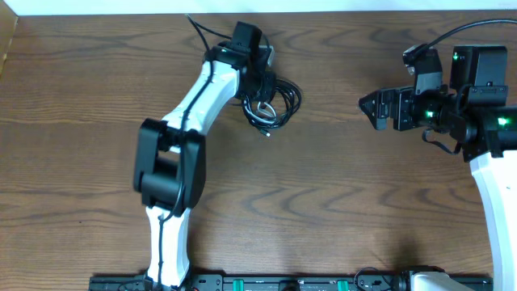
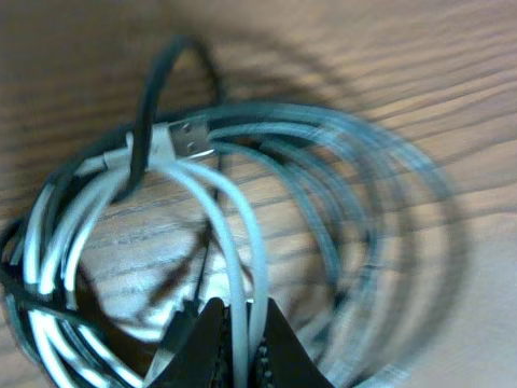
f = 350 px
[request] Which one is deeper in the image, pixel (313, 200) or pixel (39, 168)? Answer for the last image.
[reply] pixel (313, 200)
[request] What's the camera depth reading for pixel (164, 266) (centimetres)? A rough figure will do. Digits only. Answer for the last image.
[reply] 15
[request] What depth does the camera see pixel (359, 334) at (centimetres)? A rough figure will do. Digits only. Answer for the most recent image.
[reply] 19
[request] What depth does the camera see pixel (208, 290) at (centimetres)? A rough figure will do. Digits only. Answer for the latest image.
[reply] 15
